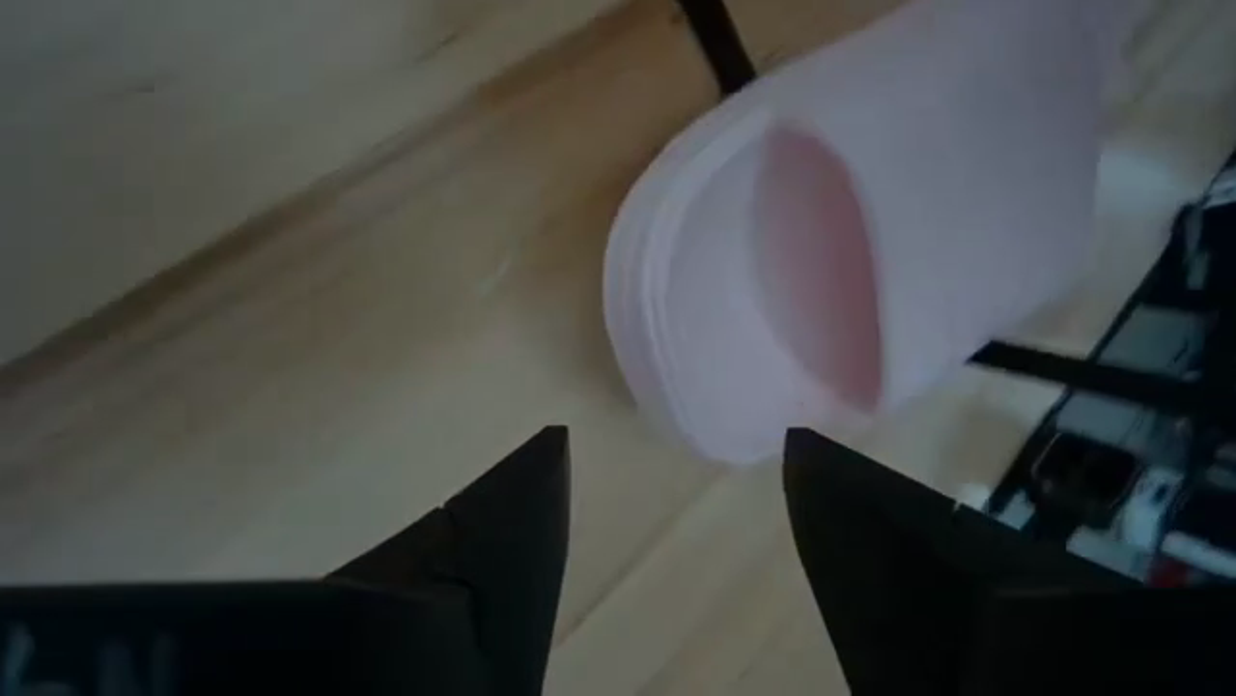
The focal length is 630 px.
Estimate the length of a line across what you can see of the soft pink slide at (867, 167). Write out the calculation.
True size ≈ 8.8 cm
Endpoints: (801, 56), (975, 348)
Size in pixels = √((975 - 801)² + (348 - 56)²) = 340 px
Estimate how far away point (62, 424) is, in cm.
10.2
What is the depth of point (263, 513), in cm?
12.6
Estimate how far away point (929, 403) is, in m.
0.300
